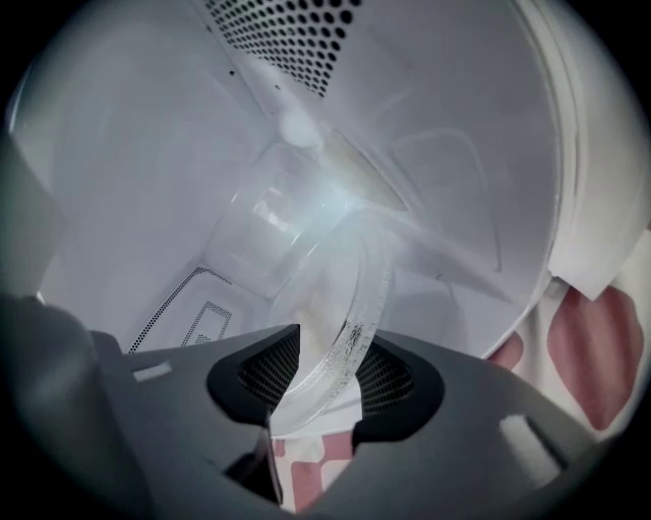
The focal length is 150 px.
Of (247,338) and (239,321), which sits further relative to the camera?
(239,321)

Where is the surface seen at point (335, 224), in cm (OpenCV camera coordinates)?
(1.4, -5.2, 26.2)

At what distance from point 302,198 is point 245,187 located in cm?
10.9

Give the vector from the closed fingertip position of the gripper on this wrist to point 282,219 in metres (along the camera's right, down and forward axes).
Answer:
(-0.079, -0.120, 0.174)

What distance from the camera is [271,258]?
0.992 ft

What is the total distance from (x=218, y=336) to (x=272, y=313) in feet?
0.36

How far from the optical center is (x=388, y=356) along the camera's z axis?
61mm

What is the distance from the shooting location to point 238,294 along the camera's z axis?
29.7 centimetres

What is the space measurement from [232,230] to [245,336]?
0.863 feet

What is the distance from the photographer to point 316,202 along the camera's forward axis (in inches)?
10.71

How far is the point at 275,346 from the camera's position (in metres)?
0.07

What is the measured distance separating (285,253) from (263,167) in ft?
0.56

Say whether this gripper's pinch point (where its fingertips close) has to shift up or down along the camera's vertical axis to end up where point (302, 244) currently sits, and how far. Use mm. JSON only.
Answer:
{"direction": "up", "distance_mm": 74}

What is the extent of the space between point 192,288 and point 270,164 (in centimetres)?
27.3

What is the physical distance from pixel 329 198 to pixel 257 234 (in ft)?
0.50

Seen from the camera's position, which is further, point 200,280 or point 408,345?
point 200,280

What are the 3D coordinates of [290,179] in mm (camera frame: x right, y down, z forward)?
(-67, -137, 256)

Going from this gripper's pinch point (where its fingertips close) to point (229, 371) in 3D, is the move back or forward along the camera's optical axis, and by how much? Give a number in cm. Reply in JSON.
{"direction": "back", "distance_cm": 6.6}

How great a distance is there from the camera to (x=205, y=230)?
9.45 inches

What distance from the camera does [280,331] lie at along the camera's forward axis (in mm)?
83

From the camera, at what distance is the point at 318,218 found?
0.28 m

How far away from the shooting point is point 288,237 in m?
0.29

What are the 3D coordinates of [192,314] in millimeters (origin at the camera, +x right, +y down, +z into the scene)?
(-230, 102, 202)

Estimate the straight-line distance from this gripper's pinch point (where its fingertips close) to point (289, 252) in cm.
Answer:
21.5
